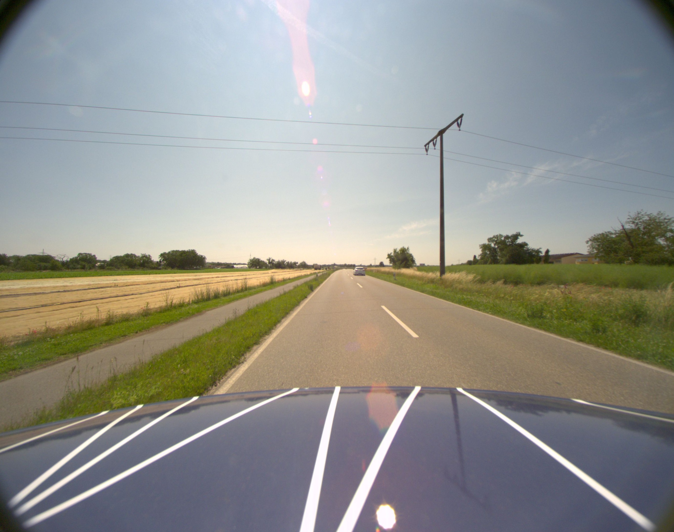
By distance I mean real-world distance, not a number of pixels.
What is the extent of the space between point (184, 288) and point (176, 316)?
1821cm

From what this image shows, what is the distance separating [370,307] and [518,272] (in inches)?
513

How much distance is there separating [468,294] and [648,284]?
12582 mm

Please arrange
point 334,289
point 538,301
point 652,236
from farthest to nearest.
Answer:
point 652,236 → point 334,289 → point 538,301

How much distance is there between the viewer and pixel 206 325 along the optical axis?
28.8 ft

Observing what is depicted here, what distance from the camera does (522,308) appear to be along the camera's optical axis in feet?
25.6

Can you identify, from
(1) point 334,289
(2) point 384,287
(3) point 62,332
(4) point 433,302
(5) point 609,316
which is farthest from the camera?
(2) point 384,287

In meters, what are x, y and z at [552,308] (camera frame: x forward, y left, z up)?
(6.67, -6.05, -1.11)

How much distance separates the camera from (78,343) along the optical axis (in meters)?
6.49

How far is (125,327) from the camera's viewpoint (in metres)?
8.12

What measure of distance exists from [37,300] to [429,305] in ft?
90.2

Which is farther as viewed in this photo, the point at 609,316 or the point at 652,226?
the point at 652,226

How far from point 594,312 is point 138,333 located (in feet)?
44.6

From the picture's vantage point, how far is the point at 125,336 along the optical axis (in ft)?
23.8

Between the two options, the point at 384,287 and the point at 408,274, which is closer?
the point at 384,287

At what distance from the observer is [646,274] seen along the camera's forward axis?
54.8 ft

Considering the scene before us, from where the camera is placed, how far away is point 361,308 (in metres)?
9.19

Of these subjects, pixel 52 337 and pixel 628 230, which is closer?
pixel 52 337

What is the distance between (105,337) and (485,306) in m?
12.7

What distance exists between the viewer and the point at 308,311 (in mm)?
8949

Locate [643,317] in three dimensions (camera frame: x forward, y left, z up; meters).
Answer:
(5.56, -7.16, -1.15)

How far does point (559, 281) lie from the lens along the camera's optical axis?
1519 cm

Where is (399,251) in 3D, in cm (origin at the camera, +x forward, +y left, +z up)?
(5407, -1386, 399)
